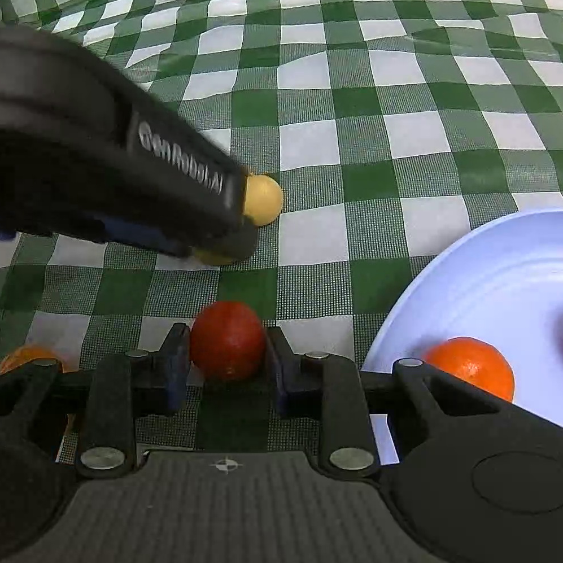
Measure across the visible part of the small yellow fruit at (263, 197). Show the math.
Real span ≈ 2.5 cm
Opposite edges: (262, 225), (265, 175)
Span in the image = √((265 − 262)² + (225 − 175)²) = 50 px
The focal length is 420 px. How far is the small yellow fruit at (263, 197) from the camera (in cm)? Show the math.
Depth = focal length × real span / span in the image = 420 × 2.5 / 50 = 21.0 cm
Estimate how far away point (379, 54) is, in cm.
25.2
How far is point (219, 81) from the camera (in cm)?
26.9
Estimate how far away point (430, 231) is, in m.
0.182
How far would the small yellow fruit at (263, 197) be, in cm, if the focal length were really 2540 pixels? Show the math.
Depth = focal length × real span / span in the image = 2540 × 2.5 / 50 = 127.0 cm
